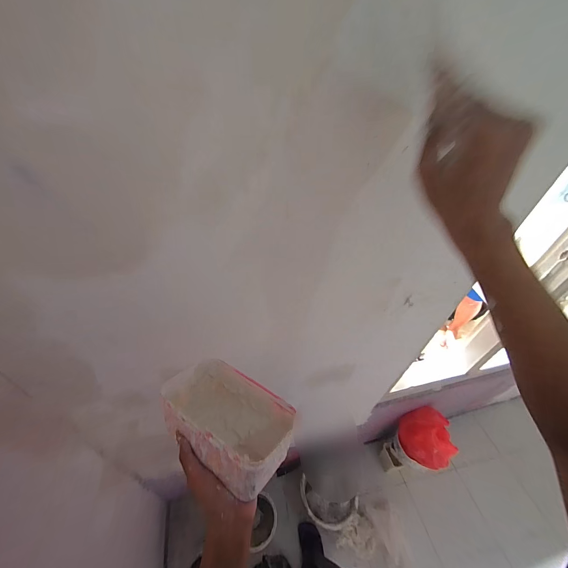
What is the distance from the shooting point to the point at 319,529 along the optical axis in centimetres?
120.2

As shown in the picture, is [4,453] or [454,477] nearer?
[4,453]

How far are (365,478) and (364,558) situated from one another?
0.957 ft

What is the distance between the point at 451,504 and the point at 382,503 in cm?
34.9

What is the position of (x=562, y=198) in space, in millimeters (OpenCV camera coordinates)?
(1208, -369, 1139)

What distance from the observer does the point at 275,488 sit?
124.2cm

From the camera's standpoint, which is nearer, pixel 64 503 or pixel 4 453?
pixel 4 453

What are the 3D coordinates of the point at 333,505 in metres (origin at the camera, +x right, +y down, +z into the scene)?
(0.224, 0.993, 1.176)

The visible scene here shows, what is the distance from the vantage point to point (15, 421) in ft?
1.45

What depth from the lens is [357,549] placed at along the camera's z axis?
45.09 inches

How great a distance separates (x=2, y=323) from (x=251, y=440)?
416 mm

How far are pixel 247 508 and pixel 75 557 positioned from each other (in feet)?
1.84

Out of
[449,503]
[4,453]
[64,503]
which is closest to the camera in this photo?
[4,453]

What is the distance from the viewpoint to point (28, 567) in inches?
19.22

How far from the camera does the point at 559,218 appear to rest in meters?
1.14

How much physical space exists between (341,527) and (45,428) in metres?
1.25

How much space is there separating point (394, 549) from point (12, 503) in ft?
4.54

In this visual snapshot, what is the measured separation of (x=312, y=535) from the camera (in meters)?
1.19

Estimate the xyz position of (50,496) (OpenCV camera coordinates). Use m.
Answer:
(-0.468, 0.425, 0.525)

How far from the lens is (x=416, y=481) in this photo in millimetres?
1341

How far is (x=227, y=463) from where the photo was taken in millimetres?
315

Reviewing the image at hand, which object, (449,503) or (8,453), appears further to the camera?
(449,503)

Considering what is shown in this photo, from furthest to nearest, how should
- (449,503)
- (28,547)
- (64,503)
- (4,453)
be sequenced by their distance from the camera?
(449,503) > (64,503) > (28,547) > (4,453)
